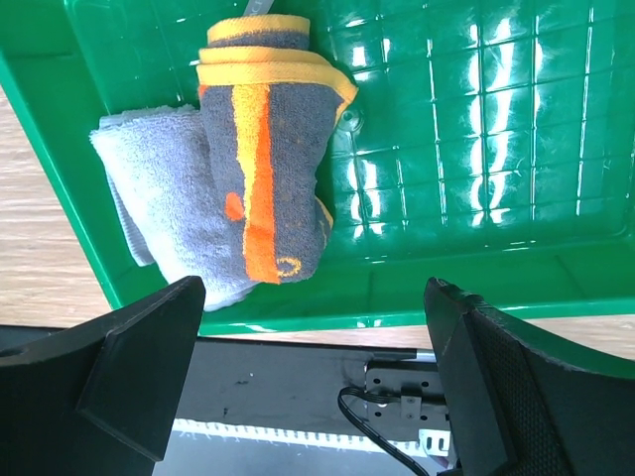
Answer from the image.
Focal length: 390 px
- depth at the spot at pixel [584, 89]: 0.222 metres
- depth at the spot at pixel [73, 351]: 0.071 metres
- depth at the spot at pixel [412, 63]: 0.233 metres
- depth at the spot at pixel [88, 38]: 0.258 metres
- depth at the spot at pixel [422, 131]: 0.248 metres
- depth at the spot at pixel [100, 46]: 0.259 metres
